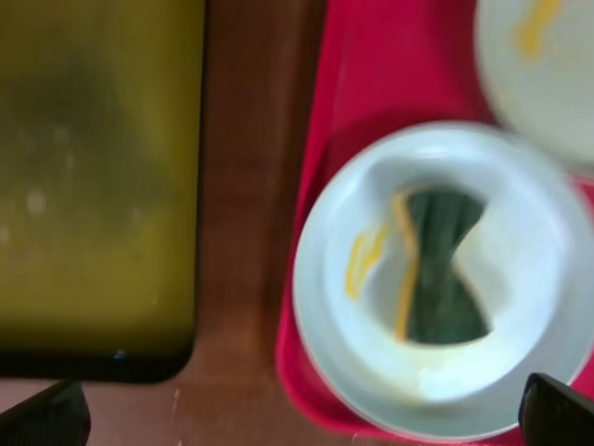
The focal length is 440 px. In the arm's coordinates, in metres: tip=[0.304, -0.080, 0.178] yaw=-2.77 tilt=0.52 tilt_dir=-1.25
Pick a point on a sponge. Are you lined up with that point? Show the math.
Sponge: at (437, 212)
Spot straight below the gripper: (298, 319)
Offset right in the picture ≈ 0.077 m
Offset up in the picture ≈ 0.062 m
Picture right, in the arm's axes = (cos(yaw), sin(yaw)) = (cos(-2.77), sin(-2.77)) = (-0.932, -0.363)
Picture up, in the arm's axes = (-sin(yaw), cos(yaw)) = (0.363, -0.932)
Move = offset right × picture right + offset up × picture up = 0.077 × (-0.932, -0.363) + 0.062 × (0.363, -0.932) = (-0.049, -0.086) m
Goal = tip + move = (0.304, -0.080) + (-0.049, -0.086) = (0.255, -0.166) m
Length of the move = √((-0.049)² + (-0.086)²) = 0.099 m
Lined up (within 0.02 m)? 0.099 ≥ 0.02, so no
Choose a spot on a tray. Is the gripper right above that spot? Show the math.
Tray: at (398, 76)
Spot straight below the gripper: (298, 319)
Offset right in the picture ≈ 0.062 m
Offset up in the picture ≈ 0.154 m
Picture right, in the arm's axes = (cos(yaw), sin(yaw)) = (cos(-2.77), sin(-2.77)) = (-0.932, -0.363)
Picture up, in the arm's axes = (-sin(yaw), cos(yaw)) = (0.363, -0.932)
Move = offset right × picture right + offset up × picture up = 0.062 × (-0.932, -0.363) + 0.154 × (0.363, -0.932) = (-0.002, -0.166) m
Goal = tip + move = (0.304, -0.080) + (-0.002, -0.166) = (0.302, -0.246) m
Length of the move = √((-0.002)² + (-0.166)²) = 0.166 m
Lined up (within 0.02 m)? 0.166 ≥ 0.02, so no
